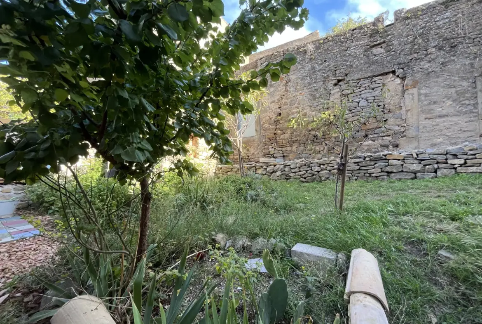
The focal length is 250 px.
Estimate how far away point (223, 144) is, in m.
2.010
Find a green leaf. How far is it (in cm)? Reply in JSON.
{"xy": [139, 284], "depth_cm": 160.9}
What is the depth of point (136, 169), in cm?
192.2
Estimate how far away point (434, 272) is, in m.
2.290
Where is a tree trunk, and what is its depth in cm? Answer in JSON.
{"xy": [144, 219], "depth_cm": 214.7}
